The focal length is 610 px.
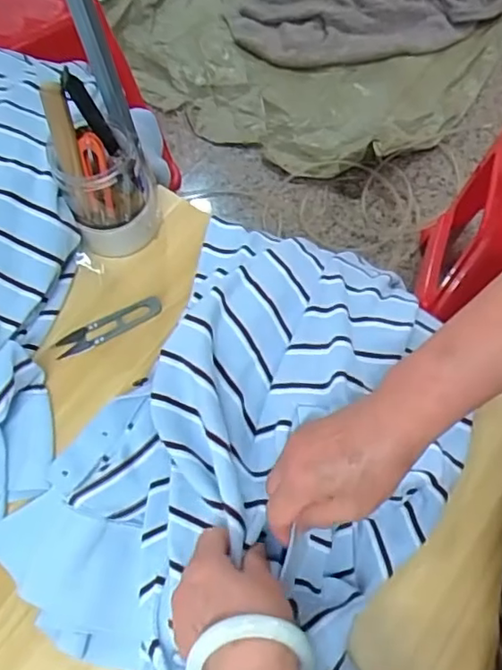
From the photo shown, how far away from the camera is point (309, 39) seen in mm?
1656

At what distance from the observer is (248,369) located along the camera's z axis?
49.1 centimetres

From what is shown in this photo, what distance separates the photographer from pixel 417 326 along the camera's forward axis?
0.530 meters

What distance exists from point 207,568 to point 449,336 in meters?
0.195

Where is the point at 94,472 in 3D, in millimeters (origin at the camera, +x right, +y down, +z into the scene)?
(-126, 110, 496)

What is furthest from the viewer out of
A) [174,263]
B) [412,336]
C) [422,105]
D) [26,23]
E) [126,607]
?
[422,105]

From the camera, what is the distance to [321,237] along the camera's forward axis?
56.67 inches

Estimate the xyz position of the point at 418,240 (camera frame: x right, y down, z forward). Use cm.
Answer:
(38.7, -21.9, 141.3)

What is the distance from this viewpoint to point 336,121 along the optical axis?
5.050 feet

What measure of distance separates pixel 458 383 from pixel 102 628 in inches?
12.30

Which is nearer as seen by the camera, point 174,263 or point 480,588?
point 480,588

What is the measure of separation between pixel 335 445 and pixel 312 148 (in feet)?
4.180

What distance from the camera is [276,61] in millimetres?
1652

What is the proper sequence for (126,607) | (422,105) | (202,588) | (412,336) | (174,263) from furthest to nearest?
(422,105)
(174,263)
(412,336)
(126,607)
(202,588)

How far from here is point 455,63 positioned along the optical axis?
5.345ft

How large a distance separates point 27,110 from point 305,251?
0.952 feet

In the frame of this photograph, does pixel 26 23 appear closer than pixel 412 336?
No

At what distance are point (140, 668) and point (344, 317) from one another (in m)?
0.305

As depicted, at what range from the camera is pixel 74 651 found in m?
0.454

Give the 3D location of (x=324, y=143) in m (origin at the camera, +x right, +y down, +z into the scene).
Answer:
(0.184, -0.480, 1.525)

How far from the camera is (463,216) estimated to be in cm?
134.8

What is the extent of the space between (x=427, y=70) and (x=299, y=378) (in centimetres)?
141.1
